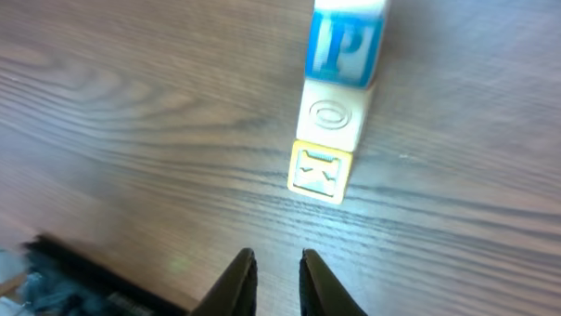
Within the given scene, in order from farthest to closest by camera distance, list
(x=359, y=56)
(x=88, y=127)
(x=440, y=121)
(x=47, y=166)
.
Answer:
(x=47, y=166) → (x=88, y=127) → (x=440, y=121) → (x=359, y=56)

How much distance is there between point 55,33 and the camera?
0.739ft

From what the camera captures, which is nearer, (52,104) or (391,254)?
(391,254)

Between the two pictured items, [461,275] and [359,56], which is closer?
[359,56]

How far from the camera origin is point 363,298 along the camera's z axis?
21.2 centimetres

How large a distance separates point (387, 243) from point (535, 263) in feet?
0.248

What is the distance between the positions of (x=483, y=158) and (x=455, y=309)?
101 mm

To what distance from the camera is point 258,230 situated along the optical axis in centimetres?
22.4

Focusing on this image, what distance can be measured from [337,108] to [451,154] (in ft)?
0.228

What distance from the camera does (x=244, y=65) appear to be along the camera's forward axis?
182 mm

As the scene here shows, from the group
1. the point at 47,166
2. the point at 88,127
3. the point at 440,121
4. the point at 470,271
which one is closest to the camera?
the point at 440,121

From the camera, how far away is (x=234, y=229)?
23.2 cm

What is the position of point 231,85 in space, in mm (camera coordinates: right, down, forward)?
(-31, -46, 190)

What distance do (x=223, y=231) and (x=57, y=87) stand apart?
0.602ft

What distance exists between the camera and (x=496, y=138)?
5.90 inches

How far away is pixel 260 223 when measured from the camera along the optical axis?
8.71 inches

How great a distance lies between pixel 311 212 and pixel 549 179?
0.416 feet

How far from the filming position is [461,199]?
166mm

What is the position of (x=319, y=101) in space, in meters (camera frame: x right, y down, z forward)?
(0.019, -0.027, 0.144)

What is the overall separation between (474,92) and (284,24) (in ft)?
0.339

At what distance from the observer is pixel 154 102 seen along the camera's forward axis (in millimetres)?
216

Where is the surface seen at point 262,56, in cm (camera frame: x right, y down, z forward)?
(-1.0, -6.0, 17.6)
